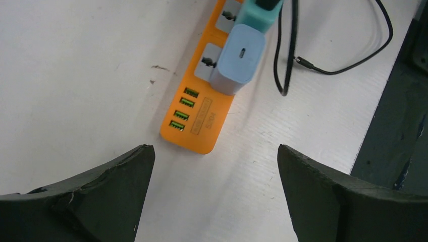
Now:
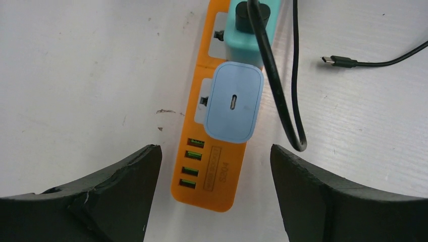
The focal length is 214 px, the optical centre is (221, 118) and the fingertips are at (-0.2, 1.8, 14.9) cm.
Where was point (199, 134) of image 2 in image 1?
[195, 86]
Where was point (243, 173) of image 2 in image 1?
[225, 125]
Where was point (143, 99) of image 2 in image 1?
[141, 53]
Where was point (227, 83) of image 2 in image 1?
[240, 39]
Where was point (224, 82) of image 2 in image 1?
[237, 38]
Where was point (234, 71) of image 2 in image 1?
[247, 31]
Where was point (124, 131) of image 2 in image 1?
[115, 77]
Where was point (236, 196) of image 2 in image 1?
[217, 142]
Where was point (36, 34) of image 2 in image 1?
out of view
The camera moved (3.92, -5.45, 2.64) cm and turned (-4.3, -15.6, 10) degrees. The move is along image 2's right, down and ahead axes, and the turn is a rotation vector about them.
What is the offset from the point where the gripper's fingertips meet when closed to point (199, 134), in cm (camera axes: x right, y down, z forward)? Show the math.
Same point in image 1: (195, 86)
Lens distortion: small
With the camera's turn undone = (195, 86) rotated by (4.3, 15.6, -10) degrees = (247, 69)
Disparity in y = 69 − 134 = -65 px
Pixels from centre = 69 − 118 = -49 px
Depth = (focal length × move down − pixels from centre × move ahead) / disparity = (214 × (-5.45) − (-49) × 2.64) / (-65) = (-1166.3 − (-129.36)) / (-65) = -1036.94 / (-65) = 16.0 cm
Right of the camera = (x − centre x) × depth / focal length = (199 − 221) × 16.0 / 214 = -1.6 cm
Down from the camera = (y − centre y) × depth / focal length = (134 − 118) × 16.0 / 214 = 1.2 cm
From the fingertips = (right, down, depth) − fingertips = (-1.6, 1.2, 16.0) − (-0.2, 1.8, 14.9) = (-1.4, -0.6, 1.1) cm
Would the fingertips close on that exact spot? maybe
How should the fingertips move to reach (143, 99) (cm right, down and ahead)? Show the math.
Same point in image 1: (141, 53)
Lens distortion: small
With the camera's turn undone = (141, 53) rotated by (4.3, 15.6, -10) degrees = (191, 50)
Disparity in y = 50 − 99 = -49 px
Pixels from centre = 50 − 118 = -68 px
Depth = (focal length × move down − pixels from centre × move ahead) / disparity = (214 × (-5.45) − (-68) × 2.64) / (-49) = (-1166.3 − (-179.52)) / (-49) = -986.78 / (-49) = 20.1 cm
Right of the camera = (x − centre x) × depth / focal length = (143 − 221) × 20.1 / 214 = -7.3 cm
Down from the camera = (y − centre y) × depth / focal length = (99 − 118) × 20.1 / 214 = -1.8 cm
From the fingertips = (right, down, depth) − fingertips = (-7.3, -1.8, 20.1) − (-0.2, 1.8, 14.9) = (-7.1, -3.6, 5.2) cm
Would the fingertips close on that exact spot? no
